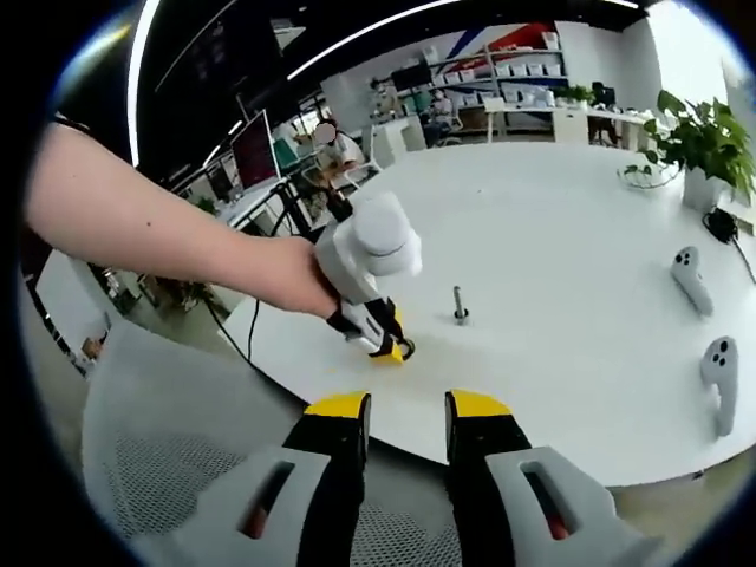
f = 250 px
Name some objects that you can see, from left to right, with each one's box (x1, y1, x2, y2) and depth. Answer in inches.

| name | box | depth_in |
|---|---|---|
| green potted plant | [196, 196, 216, 216] | 90.6 |
| computer monitor | [207, 161, 233, 200] | 151.4 |
| white desk | [217, 178, 281, 229] | 24.9 |
| computer monitor | [232, 110, 280, 189] | 26.2 |
| white desk | [373, 115, 426, 169] | 135.6 |
| computer monitor | [391, 61, 432, 91] | 117.6 |
| metal bolt | [454, 286, 469, 325] | 12.4 |

